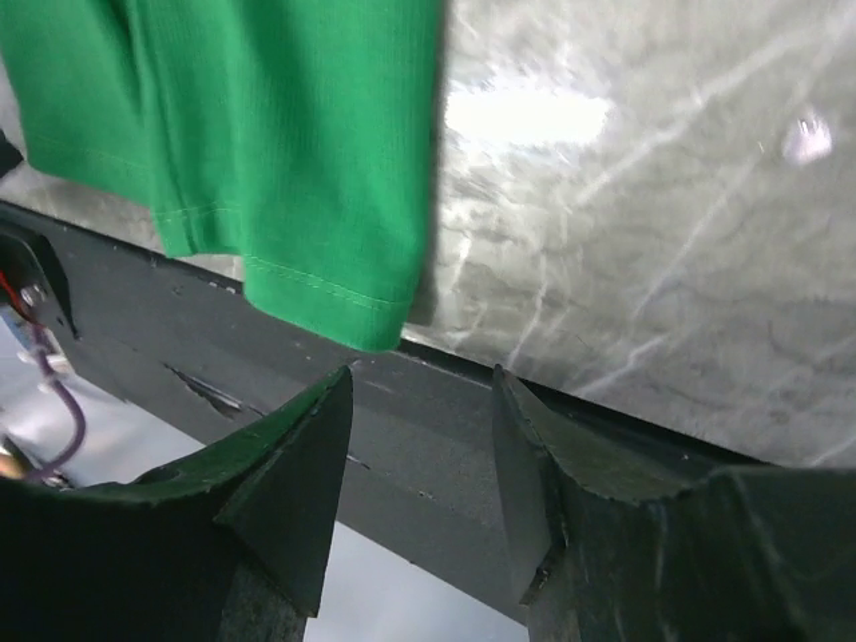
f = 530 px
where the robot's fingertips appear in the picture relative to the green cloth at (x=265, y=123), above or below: below
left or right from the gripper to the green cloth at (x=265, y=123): left
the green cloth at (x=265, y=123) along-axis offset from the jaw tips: 4.2 centimetres
